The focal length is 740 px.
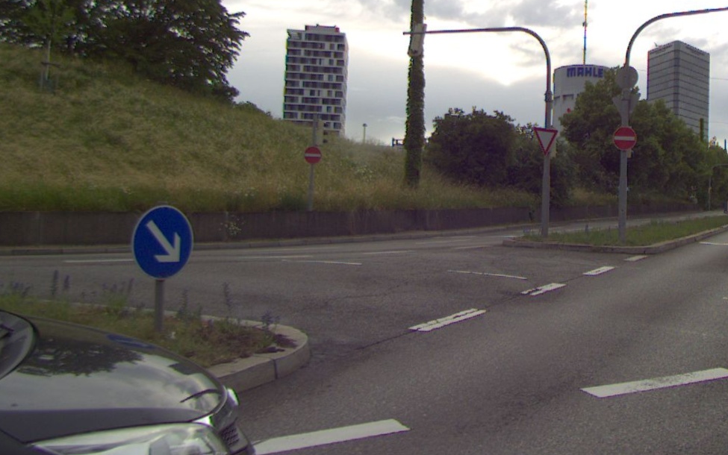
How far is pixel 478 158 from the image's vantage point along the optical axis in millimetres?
37432

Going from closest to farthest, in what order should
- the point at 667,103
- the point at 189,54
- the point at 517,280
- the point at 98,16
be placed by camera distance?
the point at 517,280 < the point at 189,54 < the point at 98,16 < the point at 667,103

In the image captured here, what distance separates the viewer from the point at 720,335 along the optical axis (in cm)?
744

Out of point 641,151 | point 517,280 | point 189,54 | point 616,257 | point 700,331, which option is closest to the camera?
point 700,331

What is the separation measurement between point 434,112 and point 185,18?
513 inches

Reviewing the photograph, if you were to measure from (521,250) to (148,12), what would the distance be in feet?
113

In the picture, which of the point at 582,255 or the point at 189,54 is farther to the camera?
the point at 189,54

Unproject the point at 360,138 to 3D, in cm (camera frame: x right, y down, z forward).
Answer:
(-11, -484, 4167)

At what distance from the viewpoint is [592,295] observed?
1003cm

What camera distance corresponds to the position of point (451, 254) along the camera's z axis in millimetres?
14594

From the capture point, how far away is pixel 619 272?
41.0ft

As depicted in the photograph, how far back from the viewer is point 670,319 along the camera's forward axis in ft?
27.1

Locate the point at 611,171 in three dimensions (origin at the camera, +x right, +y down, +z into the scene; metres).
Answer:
(18.85, -4.05, 53.70)

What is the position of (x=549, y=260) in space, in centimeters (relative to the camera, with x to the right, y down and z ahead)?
(367, 64, 1423)

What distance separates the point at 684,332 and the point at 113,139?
950 inches

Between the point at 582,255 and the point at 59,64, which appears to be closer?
the point at 582,255

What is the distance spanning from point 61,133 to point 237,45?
54.6ft

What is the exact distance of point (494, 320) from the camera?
8329 mm

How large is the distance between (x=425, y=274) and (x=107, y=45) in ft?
106

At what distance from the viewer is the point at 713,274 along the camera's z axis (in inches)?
494

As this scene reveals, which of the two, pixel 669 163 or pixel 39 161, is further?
pixel 669 163

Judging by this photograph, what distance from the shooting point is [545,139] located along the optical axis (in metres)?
19.4

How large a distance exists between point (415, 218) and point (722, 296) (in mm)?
20248
